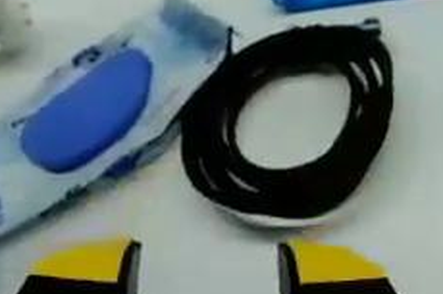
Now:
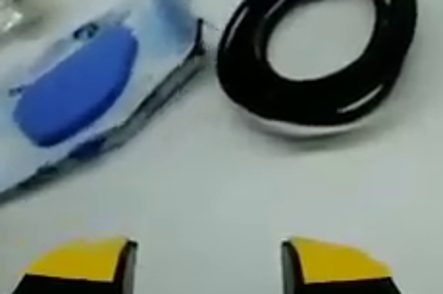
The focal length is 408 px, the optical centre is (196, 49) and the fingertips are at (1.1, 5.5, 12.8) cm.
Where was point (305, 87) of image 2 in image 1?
[274, 176]
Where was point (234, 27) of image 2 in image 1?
[197, 104]
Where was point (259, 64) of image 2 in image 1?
[226, 147]
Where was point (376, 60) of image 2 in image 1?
[347, 153]
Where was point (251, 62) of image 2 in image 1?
[218, 144]
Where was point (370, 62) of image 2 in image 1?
[341, 155]
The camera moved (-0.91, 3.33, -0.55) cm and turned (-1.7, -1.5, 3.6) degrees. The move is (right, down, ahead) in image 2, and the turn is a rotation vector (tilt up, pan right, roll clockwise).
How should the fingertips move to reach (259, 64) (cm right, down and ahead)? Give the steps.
Match in image 1: (226, 147)
Lens distortion: small
Corrected for the turn = (226, 147) rotated by (1.7, 1.5, -3.6) degrees = (242, 132)
Parallax in y = 132 - 64 = 68 px
Pixels from centre = 132 - 49 = 83 px
Depth = (focal length * move down - pixels from centre * move ahead) / parallax = (408 * 3.33 - 83 * (-0.55)) / 68 = (1358.64 - (-45.65)) / 68 = 1404.29 / 68 = 20.7 cm
Right of the camera = (x - centre x) * depth / focal length = (259 - 196) * 20.7 / 408 = 3.2 cm
Down from the camera = (y - centre y) * depth / focal length = (64 - 49) * 20.7 / 408 = 0.8 cm
Offset = (right, down, depth) - fingertips = (3.2, 0.8, 20.7) - (1.1, 5.5, 12.8) = (2.1, -4.7, 7.9) cm
Between the fingers? no
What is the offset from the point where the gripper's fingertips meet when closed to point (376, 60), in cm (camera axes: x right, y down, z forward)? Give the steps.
Match in image 1: (347, 153)
Lens distortion: too large to triangulate
Depth by eye ≈ 17.2 cm
Right of the camera ≈ 8.1 cm
Down from the camera ≈ 0.5 cm
Offset = (right, down, depth) - fingertips = (8.1, 0.5, 17.2) - (1.1, 5.5, 12.8) = (7.0, -5.0, 4.4) cm
Between the fingers? no
